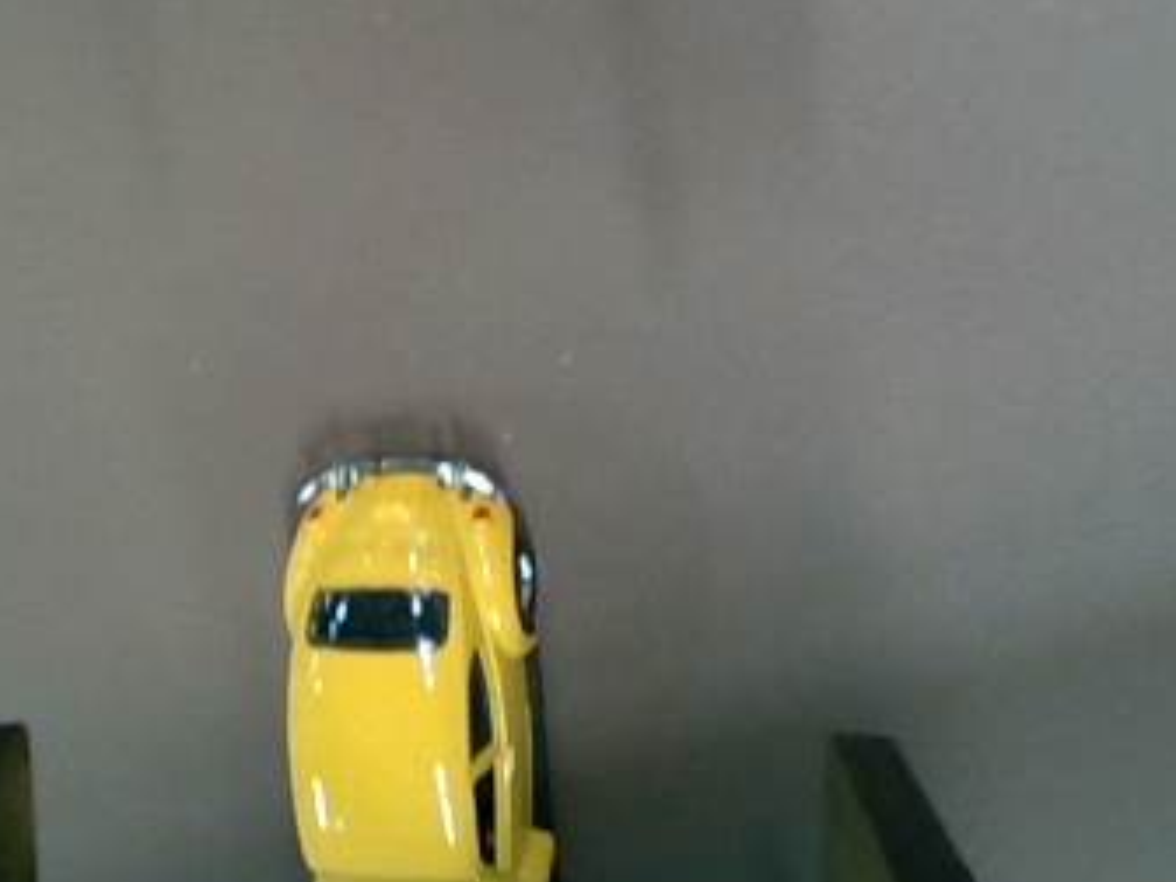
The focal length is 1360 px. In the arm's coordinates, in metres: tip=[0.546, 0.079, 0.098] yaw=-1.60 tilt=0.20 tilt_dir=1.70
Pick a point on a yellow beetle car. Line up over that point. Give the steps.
Yellow beetle car: at (407, 600)
Going straight down, the gripper lands at: (573, 501)
Offset right in the image ≈ -0.027 m
Offset up in the image ≈ -0.012 m
Image right, in the arm's axes = (cos(yaw), sin(yaw)) = (cos(-1.60), sin(-1.60)) = (-0.029, -1.000)
Image up, in the arm's axes = (-sin(yaw), cos(yaw)) = (1.000, -0.029)
Move = offset right * image right + offset up * image up = -0.027 * (-0.029, -1.000) + (-0.012) * (1.000, -0.029) = (-0.011, 0.027) m
Goal = tip + move = (0.546, 0.079) + (-0.011, 0.027) = (0.535, 0.106) m
Length of the move = sqrt((-0.011)^2 + 0.027^2) = 0.029 m
Lined up before moving (within 0.02 m)? 0.029 >= 0.02, so no
